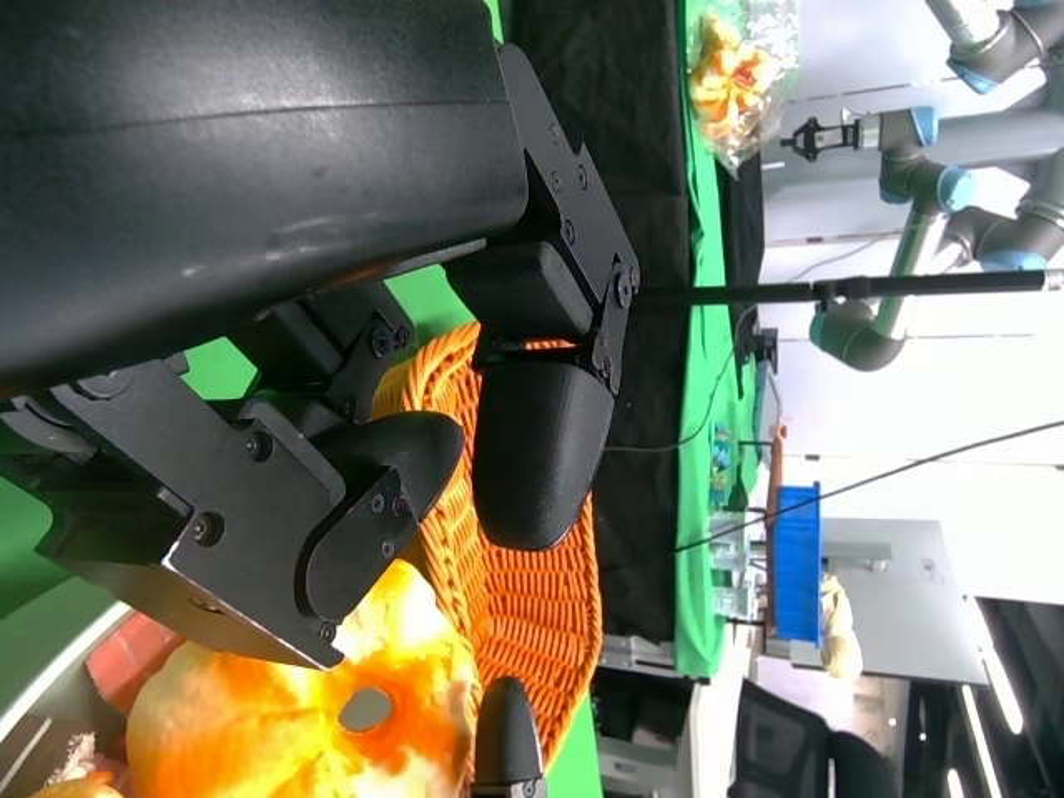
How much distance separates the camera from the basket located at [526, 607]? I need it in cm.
The depth is 51.3cm.
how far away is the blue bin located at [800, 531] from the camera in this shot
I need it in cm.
About 108.1cm from the camera.
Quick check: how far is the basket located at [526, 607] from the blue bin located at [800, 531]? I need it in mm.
They're about 721mm apart.
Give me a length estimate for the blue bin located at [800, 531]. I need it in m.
About 0.262m.
